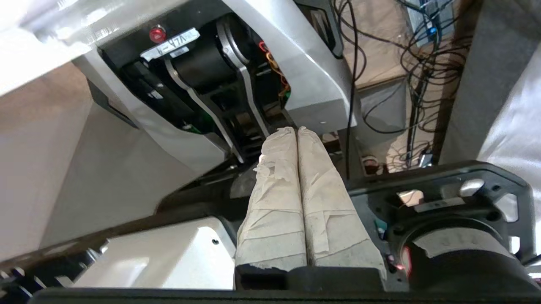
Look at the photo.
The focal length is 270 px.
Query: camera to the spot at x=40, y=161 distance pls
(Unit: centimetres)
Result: roughly 85.5 cm
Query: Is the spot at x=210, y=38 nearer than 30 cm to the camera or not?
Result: no
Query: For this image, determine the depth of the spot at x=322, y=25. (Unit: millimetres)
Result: roughly 545 mm
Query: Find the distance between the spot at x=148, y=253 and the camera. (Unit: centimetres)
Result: roughly 32.0 cm
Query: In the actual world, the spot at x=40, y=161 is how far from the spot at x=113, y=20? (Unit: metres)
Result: roughly 0.661 m
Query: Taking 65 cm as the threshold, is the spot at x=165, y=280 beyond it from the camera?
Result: no
